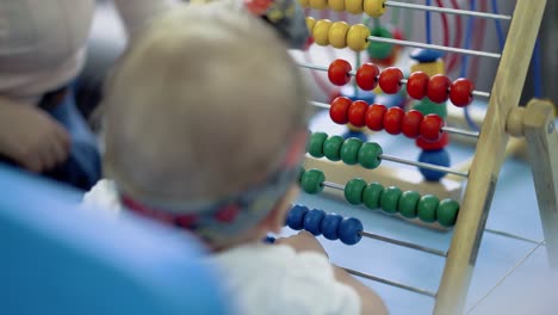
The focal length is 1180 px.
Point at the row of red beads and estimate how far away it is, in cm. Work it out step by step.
Position in the image: (396, 82)
Edges: (328, 69), (471, 93)
Apparent size = sqrt((471 - 328)^2 + (93 - 69)^2) = 145 px
Actual size: about 16.9 cm
Depth = focal length * actual size / apparent size = 1180 * 16.9 / 145 = 137.5 cm
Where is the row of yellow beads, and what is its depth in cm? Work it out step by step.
Position in the image: (339, 34)
Edges: (307, 25), (367, 39)
Apparent size = sqrt((367 - 307)^2 + (39 - 25)^2) = 62 px
Actual size: about 7.8 cm
Depth = focal length * actual size / apparent size = 1180 * 7.8 / 62 = 148.5 cm
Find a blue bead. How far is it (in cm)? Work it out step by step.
Position in the image: (426, 55)
Edges: (410, 54), (442, 55)
Apparent size = sqrt((442 - 410)^2 + (55 - 54)^2) = 32 px
Actual size: about 4.8 cm
Depth = focal length * actual size / apparent size = 1180 * 4.8 / 32 = 177.0 cm
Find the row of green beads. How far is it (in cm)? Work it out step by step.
Position in the image: (402, 202)
Edges: (345, 189), (457, 215)
Apparent size = sqrt((457 - 345)^2 + (215 - 189)^2) = 115 px
Actual size: about 13.6 cm
Depth = focal length * actual size / apparent size = 1180 * 13.6 / 115 = 139.5 cm
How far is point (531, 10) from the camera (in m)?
1.292
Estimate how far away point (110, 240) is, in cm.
81.8
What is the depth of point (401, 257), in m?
1.601
